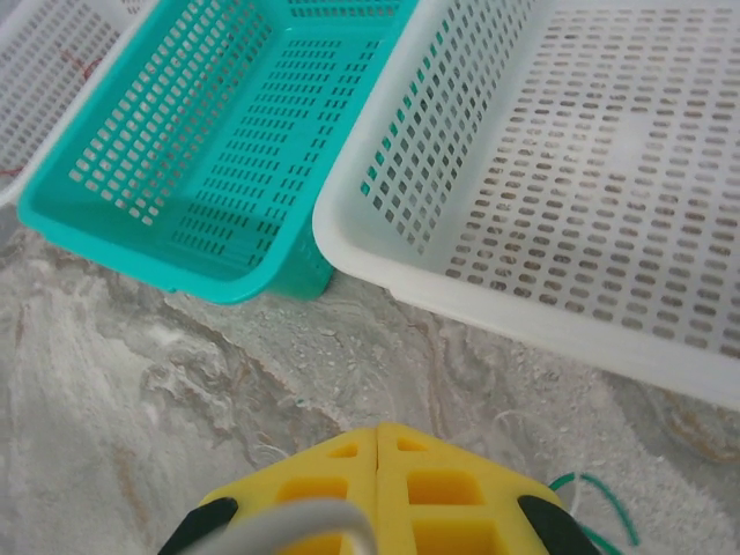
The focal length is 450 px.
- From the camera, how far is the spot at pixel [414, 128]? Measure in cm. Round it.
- 28 cm, roughly.
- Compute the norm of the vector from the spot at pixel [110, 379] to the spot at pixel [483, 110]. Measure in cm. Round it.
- It's about 37 cm.
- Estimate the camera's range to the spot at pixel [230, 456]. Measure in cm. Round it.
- It's about 31 cm away.
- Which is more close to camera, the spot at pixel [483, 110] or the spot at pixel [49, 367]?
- The spot at pixel [483, 110] is closer.
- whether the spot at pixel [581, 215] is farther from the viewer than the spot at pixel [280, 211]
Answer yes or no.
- no
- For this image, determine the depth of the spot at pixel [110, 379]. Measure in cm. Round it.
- About 38 cm.
